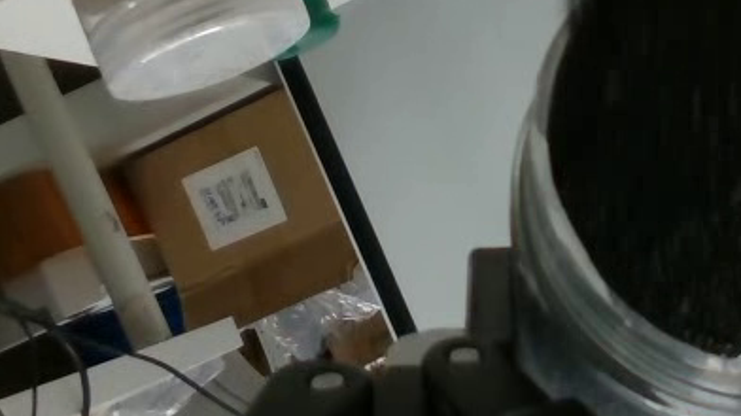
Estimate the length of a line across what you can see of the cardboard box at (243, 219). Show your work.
Physical size ≈ 23.6 cm
Edges: (203, 128), (281, 306)
Size in the image = √((281 − 203)² + (306 − 128)²) = 194 px
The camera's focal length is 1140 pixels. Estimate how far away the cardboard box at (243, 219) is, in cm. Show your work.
Depth = focal length × physical size ÷ size in the image = 1140 × 23.6 ÷ 194 = 138.7 cm
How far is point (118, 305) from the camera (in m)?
1.14
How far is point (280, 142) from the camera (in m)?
1.36
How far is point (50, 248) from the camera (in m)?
1.25
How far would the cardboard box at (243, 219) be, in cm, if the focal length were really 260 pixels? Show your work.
Depth = focal length × physical size ÷ size in the image = 260 × 23.6 ÷ 194 = 31.6 cm
